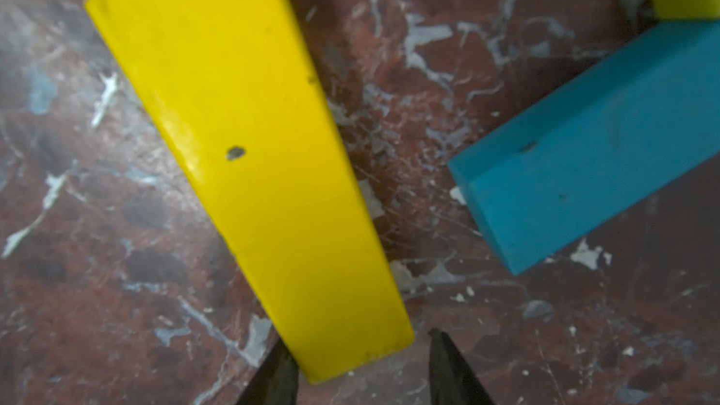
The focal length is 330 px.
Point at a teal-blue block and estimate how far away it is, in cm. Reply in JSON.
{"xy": [700, 81], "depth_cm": 7.1}
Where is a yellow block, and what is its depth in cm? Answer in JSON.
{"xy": [199, 29], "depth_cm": 5.4}
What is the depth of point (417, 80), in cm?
7.7
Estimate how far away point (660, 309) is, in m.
0.117
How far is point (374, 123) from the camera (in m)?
0.079
